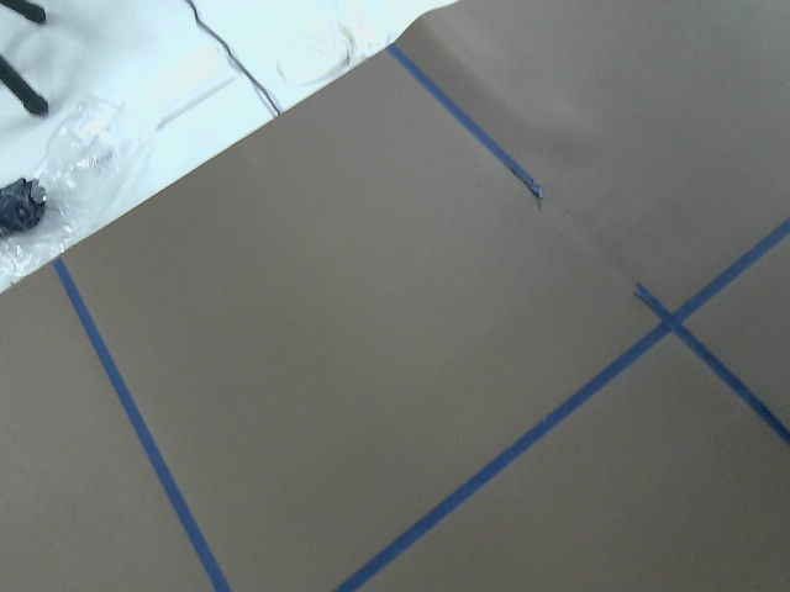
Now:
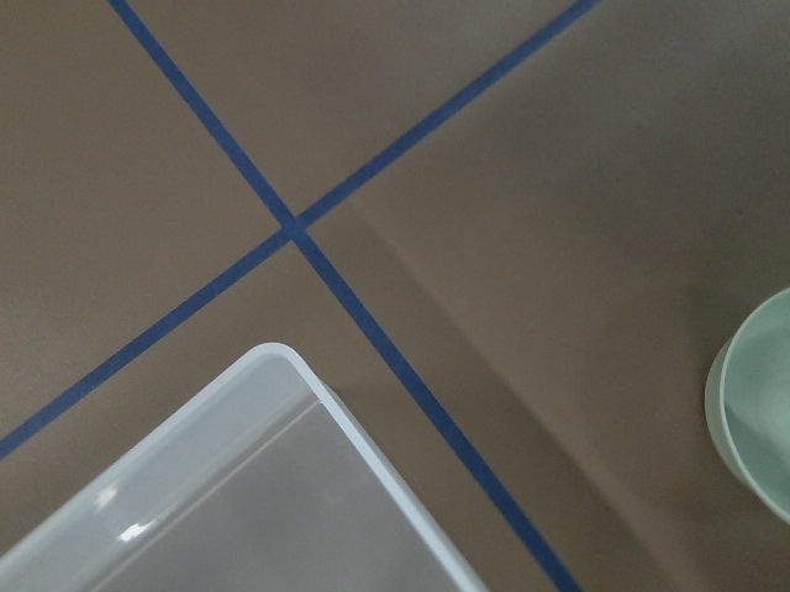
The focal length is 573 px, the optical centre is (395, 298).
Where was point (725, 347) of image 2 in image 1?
out of view
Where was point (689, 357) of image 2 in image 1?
out of view
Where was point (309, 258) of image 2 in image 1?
out of view
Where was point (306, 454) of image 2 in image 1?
out of view
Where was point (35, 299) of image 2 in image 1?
out of view
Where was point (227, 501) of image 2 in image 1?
out of view
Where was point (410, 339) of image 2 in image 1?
out of view
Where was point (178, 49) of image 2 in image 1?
[178, 457]
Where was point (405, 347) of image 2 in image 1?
out of view
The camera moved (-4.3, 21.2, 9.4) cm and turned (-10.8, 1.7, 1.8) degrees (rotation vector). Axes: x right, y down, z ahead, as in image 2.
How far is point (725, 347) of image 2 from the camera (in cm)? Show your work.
In image 1: out of view, so can't triangulate
Depth ≈ 30.5 cm
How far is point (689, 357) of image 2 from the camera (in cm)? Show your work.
In image 1: out of view, so can't triangulate
Depth ≈ 31.8 cm
